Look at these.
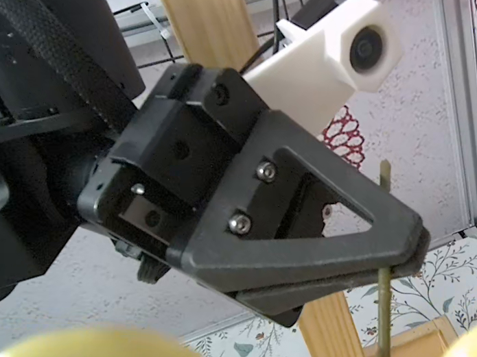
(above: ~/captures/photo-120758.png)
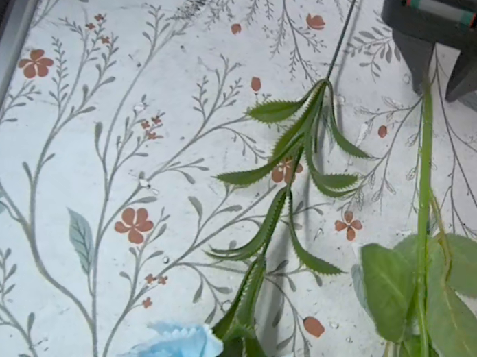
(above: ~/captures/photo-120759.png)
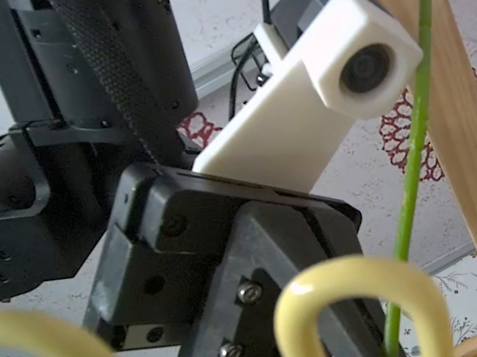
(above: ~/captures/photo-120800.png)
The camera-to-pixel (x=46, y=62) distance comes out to 0.220 metres.
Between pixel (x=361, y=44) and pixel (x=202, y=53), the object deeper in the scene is pixel (x=202, y=53).
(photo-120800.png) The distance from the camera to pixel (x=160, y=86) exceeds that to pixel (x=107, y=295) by 0.053 metres.
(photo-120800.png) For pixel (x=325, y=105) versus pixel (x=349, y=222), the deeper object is pixel (x=349, y=222).
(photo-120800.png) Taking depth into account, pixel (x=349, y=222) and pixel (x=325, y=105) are 0.048 metres apart.
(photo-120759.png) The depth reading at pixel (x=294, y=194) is 0.256 metres.
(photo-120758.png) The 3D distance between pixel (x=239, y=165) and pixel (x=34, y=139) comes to 0.115 metres.
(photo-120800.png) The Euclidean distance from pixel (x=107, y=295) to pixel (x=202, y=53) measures 0.473 metres.
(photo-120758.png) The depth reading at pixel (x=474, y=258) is 0.569 metres.
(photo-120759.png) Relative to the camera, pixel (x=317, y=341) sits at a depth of 0.226 metres.
